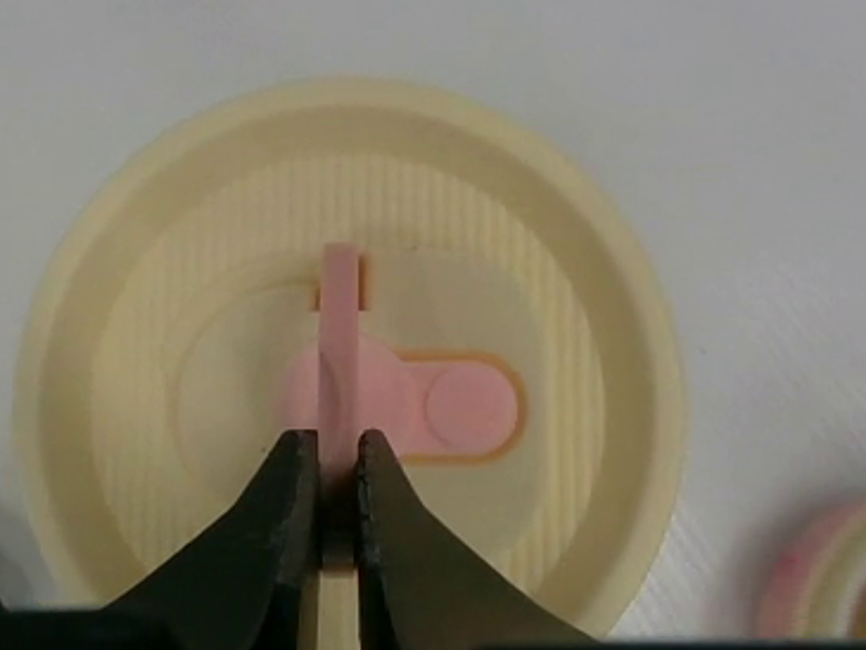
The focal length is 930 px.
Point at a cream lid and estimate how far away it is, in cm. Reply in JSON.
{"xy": [565, 361], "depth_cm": 15.6}
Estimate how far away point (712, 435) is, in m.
0.338
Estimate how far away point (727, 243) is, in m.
0.353
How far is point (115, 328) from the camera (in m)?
0.165
